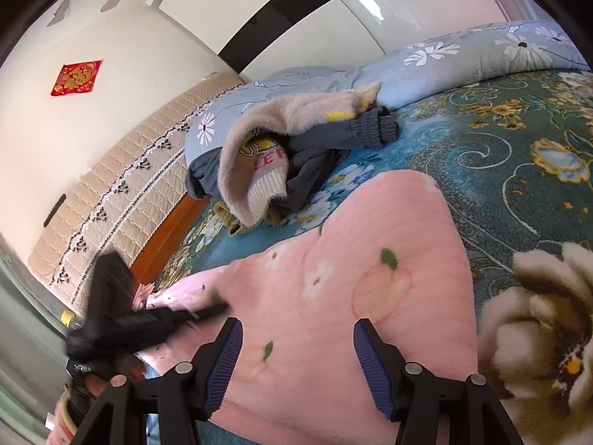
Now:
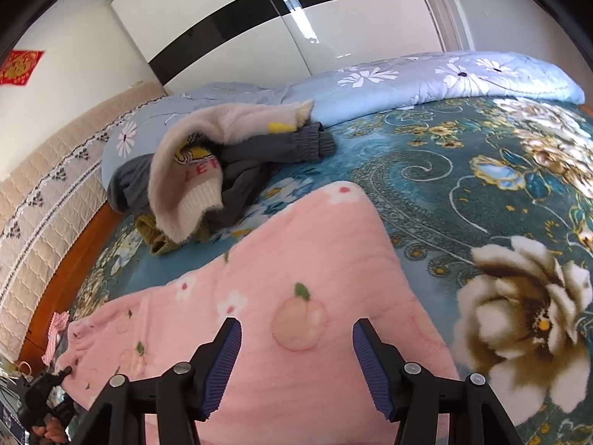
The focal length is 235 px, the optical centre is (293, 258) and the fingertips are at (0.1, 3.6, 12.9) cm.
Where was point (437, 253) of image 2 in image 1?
[474, 254]
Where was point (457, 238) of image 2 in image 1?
[501, 238]
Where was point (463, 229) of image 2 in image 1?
[510, 228]
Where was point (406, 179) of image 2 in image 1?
[461, 166]
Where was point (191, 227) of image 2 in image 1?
[259, 213]
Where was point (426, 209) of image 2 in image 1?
[475, 202]
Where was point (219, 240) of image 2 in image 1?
[287, 224]
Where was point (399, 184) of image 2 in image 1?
[453, 172]
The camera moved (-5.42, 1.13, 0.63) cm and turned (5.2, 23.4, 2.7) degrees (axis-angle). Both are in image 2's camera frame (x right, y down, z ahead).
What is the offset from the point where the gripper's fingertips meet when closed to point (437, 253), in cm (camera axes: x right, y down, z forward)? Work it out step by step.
In image 1: (474, 254)
Lens distortion: too large to triangulate
Estimated depth ≈ 18.0 cm
Right of the camera ≈ 12.7 cm
Down from the camera ≈ -0.5 cm
From the fingertips = (right, down, depth) - fingertips = (12.7, -0.5, 18.0) - (0.1, 3.6, 12.9) = (12.6, -4.1, 5.1) cm
Would closing now pinch that exact spot? no
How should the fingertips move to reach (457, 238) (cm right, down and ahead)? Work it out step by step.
In image 1: (501, 238)
Lens distortion: too large to triangulate
Estimated depth ≈ 17.8 cm
Right of the camera ≈ 15.1 cm
Down from the camera ≈ -1.9 cm
From the fingertips = (right, down, depth) - fingertips = (15.1, -1.9, 17.8) - (0.1, 3.6, 12.9) = (15.0, -5.5, 4.9) cm
Would closing now pinch that exact spot? no
